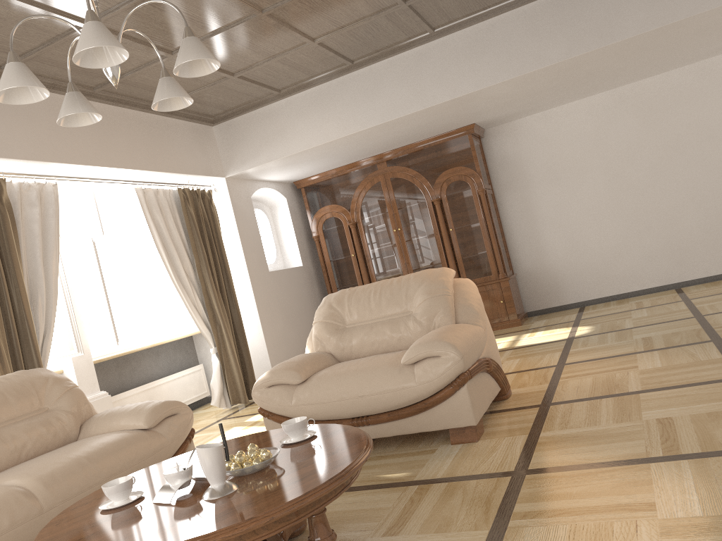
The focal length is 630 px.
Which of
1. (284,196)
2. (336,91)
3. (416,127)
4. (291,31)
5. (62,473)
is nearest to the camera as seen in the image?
(62,473)

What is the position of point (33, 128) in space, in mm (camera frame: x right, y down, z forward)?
(-2345, -1017, 4478)

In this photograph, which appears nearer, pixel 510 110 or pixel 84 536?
pixel 84 536

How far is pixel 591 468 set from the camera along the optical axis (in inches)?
97.8

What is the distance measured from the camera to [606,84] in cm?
657

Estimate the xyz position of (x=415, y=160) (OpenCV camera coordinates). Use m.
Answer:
(0.63, -1.27, 7.26)

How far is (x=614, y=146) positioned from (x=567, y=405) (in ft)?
14.6

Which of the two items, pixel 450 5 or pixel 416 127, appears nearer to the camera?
pixel 450 5

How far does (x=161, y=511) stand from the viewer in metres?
1.97

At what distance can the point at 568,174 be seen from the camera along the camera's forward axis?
7160mm

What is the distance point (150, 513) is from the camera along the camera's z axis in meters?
1.96

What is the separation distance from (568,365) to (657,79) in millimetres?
3999

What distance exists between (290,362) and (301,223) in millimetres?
4337

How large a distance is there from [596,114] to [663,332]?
3188mm

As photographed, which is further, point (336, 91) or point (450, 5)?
point (336, 91)

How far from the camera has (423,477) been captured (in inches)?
112

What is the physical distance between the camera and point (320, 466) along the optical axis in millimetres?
2024

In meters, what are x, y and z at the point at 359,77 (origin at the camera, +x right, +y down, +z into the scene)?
(-0.02, -1.83, 5.91)

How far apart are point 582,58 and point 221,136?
3.57 meters

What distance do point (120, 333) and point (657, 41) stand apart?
18.4 feet

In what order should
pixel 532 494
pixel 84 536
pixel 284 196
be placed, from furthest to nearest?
1. pixel 284 196
2. pixel 532 494
3. pixel 84 536

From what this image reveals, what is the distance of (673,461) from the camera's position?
2354 millimetres

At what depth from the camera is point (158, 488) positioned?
7.36 feet
